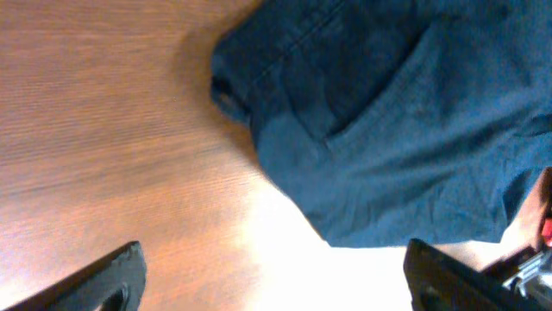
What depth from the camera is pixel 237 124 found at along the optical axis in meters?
0.215

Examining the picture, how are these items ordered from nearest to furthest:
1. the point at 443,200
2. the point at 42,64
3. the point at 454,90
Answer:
1. the point at 42,64
2. the point at 454,90
3. the point at 443,200

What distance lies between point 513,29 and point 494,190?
0.574ft

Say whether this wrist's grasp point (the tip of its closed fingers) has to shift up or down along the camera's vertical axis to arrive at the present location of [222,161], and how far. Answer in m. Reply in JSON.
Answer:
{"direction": "up", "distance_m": 0.030}

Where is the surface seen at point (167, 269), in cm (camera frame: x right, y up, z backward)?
(-8.7, -9.0, -22.1)

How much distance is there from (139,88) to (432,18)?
21.9 centimetres

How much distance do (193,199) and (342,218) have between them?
142mm

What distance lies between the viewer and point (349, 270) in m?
0.328

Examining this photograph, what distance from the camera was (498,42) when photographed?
214 millimetres

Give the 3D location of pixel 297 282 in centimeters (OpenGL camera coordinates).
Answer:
(2.1, -13.2, -29.3)

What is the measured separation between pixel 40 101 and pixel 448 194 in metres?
0.348

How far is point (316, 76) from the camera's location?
202mm

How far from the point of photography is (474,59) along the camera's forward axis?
0.693 feet

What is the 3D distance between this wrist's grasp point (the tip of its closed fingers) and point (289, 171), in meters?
0.122

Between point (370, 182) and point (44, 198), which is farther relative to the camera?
point (370, 182)

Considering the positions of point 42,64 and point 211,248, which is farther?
point 211,248

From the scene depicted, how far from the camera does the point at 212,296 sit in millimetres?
249

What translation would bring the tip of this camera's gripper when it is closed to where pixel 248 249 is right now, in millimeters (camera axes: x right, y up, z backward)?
(-25, -50, -157)

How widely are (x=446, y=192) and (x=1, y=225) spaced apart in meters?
0.361

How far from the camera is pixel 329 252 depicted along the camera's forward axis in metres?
0.302

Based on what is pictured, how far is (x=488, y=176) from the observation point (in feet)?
0.975

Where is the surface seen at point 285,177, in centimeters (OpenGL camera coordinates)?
(0.6, -1.7, -21.8)

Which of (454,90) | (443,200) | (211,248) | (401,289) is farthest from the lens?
(401,289)

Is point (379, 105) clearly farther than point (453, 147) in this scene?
No

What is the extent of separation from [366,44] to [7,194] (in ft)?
0.820

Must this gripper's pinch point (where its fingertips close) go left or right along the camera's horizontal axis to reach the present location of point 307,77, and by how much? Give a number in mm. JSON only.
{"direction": "right", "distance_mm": 22}

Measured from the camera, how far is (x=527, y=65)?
0.218 m
